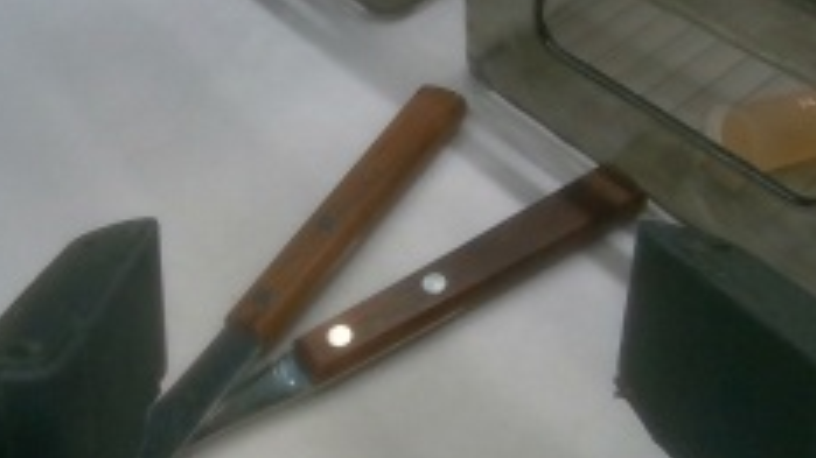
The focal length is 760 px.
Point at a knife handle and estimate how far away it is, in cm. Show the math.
Location: (558, 225)
Edge pixels: (302, 369), (631, 184)
Size in pixels = √((631 - 302)² + (369 - 184)²) = 377 px
True size ≈ 9.7 cm
Depth = focal length × true size / size in pixels = 760 × 9.7 / 377 = 19.6 cm
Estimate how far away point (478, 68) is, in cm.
23.8
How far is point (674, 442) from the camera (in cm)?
9.0
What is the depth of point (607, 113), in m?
0.196
